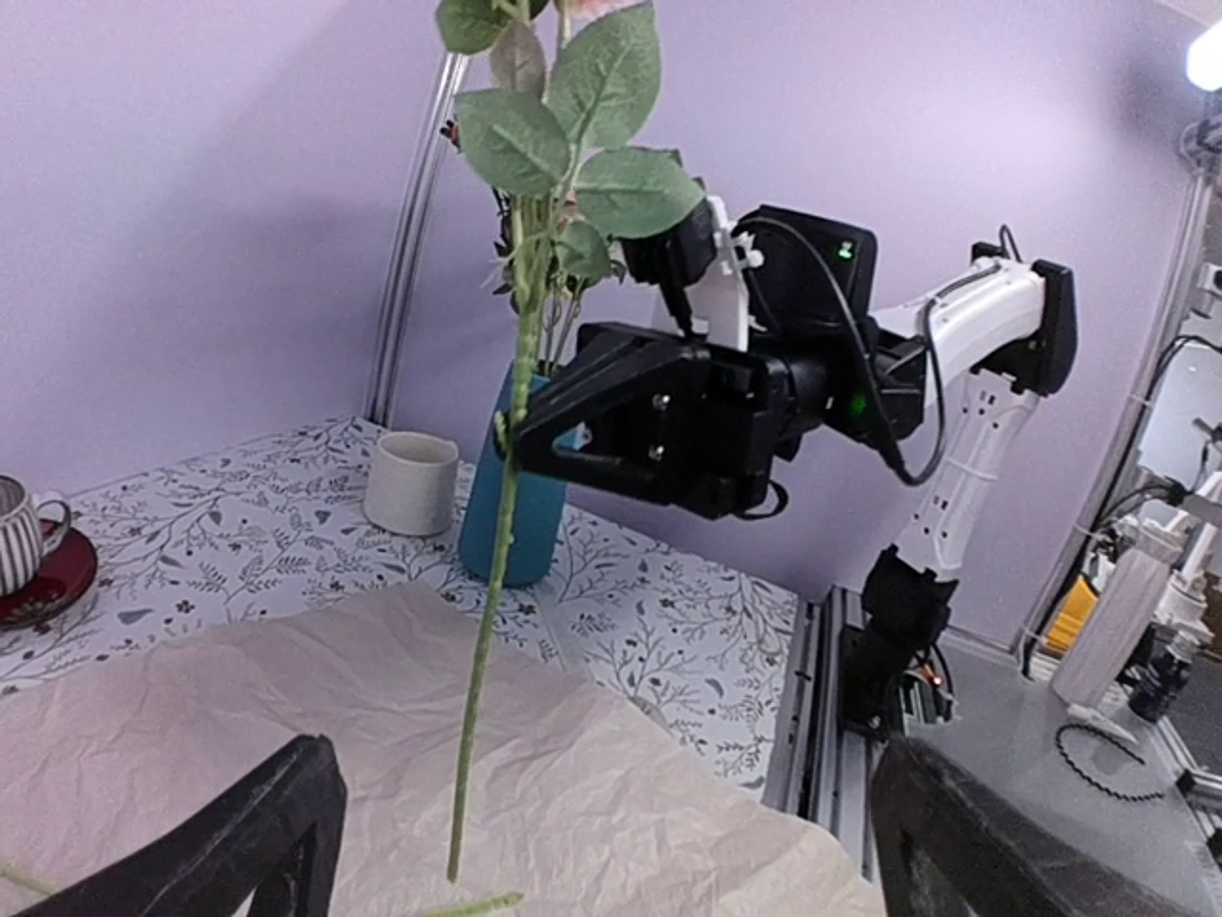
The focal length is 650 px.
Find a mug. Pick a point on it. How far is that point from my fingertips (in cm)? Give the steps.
Where the fingertips would meet: at (607, 779), depth ≈ 9.4 cm
Mug: at (413, 469), depth ≈ 64.4 cm
Forward = object depth - fingertip depth = 64.4 - 9.4 = 55.0 cm
Right of the fingertips ≈ -19.6 cm
Down from the fingertips ≈ -3.3 cm
Total distance = sqrt(forward^2 + right^2 + down^2) = sqrt(55.0^2 + (-19.6)^2 + (-3.3)^2) = 58.5 cm
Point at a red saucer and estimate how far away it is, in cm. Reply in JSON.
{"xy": [65, 577], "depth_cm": 39.8}
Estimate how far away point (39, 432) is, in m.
0.461
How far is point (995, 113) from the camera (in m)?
0.624
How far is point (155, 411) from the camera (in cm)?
60.1
